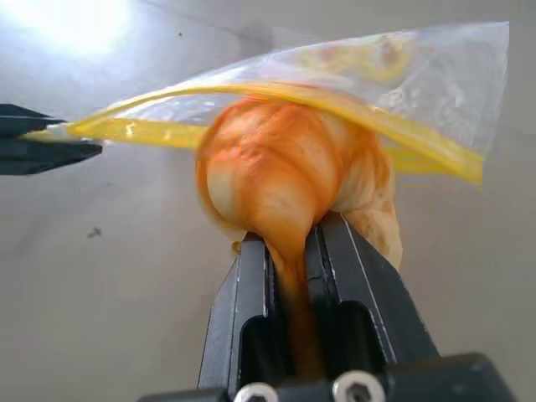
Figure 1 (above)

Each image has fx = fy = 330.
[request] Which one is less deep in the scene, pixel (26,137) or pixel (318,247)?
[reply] Pixel (318,247)
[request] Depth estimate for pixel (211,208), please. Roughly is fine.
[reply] Around 84 mm
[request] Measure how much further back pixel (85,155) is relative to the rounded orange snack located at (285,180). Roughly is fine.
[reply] Around 85 mm
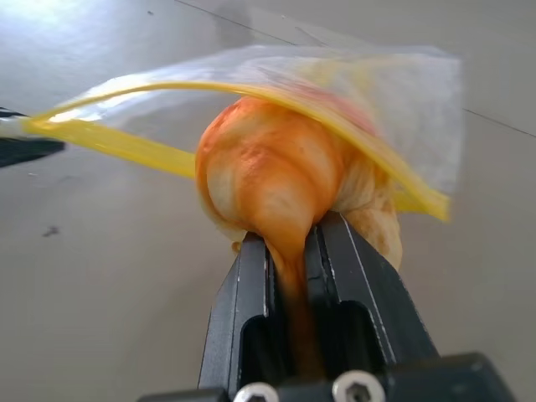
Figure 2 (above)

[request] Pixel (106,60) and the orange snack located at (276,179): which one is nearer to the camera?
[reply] The orange snack located at (276,179)
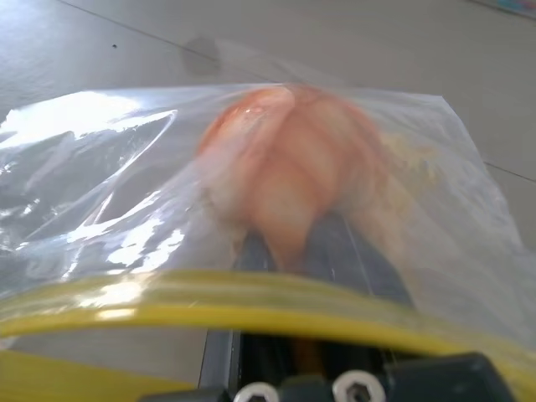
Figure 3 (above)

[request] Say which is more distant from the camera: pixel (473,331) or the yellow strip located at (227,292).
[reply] Pixel (473,331)
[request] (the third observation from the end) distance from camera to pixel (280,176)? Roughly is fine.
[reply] Around 72 mm
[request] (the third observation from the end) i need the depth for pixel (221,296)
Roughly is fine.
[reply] Around 67 mm
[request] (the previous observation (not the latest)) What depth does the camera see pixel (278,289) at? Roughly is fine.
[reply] Around 68 mm
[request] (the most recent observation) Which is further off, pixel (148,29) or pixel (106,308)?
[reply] Pixel (148,29)
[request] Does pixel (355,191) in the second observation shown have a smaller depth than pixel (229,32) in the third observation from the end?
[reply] Yes
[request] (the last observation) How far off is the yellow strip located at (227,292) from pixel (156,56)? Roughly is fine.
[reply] Around 231 mm
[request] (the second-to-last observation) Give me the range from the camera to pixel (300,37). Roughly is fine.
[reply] Around 253 mm
